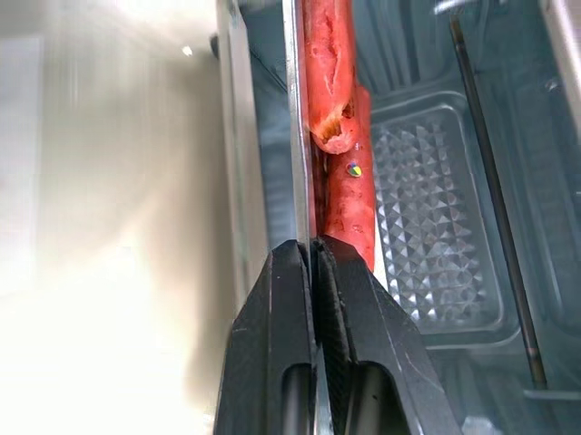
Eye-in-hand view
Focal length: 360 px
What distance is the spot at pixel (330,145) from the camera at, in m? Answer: 0.106 m.
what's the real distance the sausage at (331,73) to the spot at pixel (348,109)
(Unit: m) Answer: 0.011 m.
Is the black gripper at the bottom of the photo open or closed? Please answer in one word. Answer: Closed
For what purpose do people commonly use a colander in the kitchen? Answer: Draining water from food
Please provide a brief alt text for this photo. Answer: Black robotic gripper beside reddish, sausage-like objects
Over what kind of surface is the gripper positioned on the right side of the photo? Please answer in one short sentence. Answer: It is above a grey-blue surface with a recessed, textured panel.
